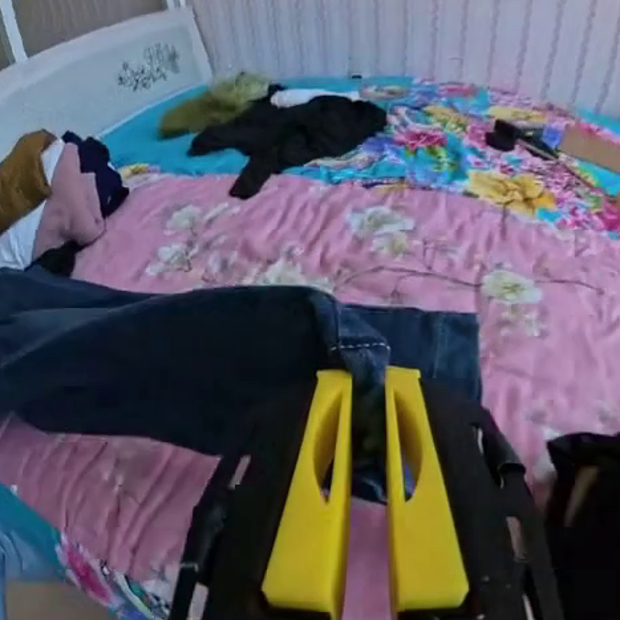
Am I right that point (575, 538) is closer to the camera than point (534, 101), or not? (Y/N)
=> Y.
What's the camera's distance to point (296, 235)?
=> Around 68 cm.
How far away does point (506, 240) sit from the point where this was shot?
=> Around 61 cm.
